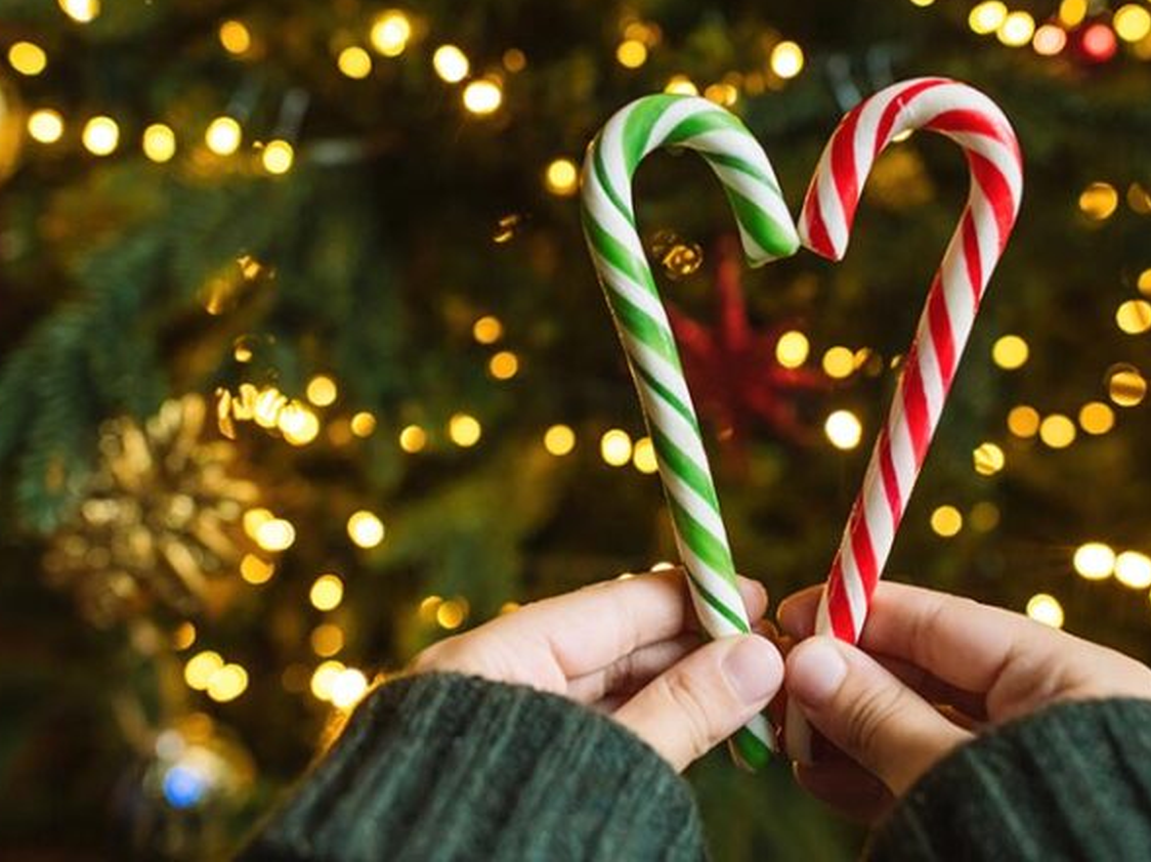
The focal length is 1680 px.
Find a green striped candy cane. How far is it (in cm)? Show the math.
Pixel: (657, 335)
Edges: (663, 94), (745, 763)
Apparent span = √((745 - 663)² + (763 - 94)²) = 674 px
Physical span ≈ 14.4 cm
Distance from the camera = focal length × physical span / apparent span = 1680 × 14.4 / 674 = 35.9 cm
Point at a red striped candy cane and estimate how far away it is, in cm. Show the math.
Pixel: (937, 315)
Edges: (854, 640), (944, 81)
Apparent span = √((944 - 854)² + (640 - 81)²) = 566 px
Physical span ≈ 12.3 cm
Distance from the camera = focal length × physical span / apparent span = 1680 × 12.3 / 566 = 36.5 cm
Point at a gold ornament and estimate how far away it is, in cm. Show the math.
Pixel: (153, 518)
Edges: (94, 620), (206, 407)
Apparent span = √((206 - 94)² + (620 - 407)²) = 241 px
Physical span ≈ 7.5 cm
Distance from the camera = focal length × physical span / apparent span = 1680 × 7.5 / 241 = 52.3 cm
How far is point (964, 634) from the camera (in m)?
0.370
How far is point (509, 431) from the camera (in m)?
0.545
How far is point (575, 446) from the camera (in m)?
0.552
